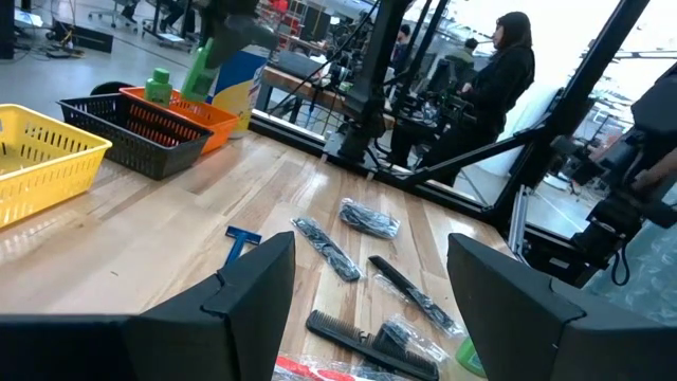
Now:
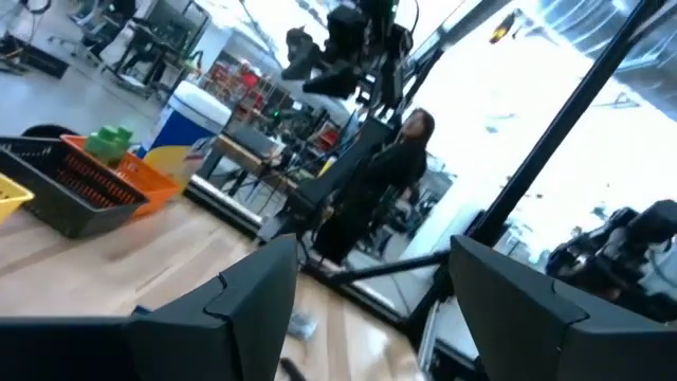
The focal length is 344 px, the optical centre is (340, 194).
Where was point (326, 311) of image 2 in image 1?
[406, 211]
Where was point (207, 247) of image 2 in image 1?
[279, 170]
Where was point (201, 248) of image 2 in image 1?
[273, 171]
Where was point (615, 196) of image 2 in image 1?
out of view
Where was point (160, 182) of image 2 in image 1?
[219, 115]
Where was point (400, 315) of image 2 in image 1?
[483, 206]
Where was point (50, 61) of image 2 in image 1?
[97, 38]
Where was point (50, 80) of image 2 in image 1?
[103, 56]
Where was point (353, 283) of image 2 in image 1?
[428, 181]
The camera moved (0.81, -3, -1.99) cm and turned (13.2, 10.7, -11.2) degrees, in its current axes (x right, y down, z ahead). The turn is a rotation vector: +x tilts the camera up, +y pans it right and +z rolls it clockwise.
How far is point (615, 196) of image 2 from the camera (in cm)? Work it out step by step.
In image 1: out of view, so can't triangulate
Depth ≈ 290.2 cm
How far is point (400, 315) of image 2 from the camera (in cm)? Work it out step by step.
In image 1: (483, 206)
Lens distortion: small
Corrected for the turn = (483, 206) rotated by (-13.2, -10.7, 11.2) degrees = (404, 306)
Shift in y = 306 - 315 = -9 px, too small to triangulate
Depth ≈ 83.6 cm
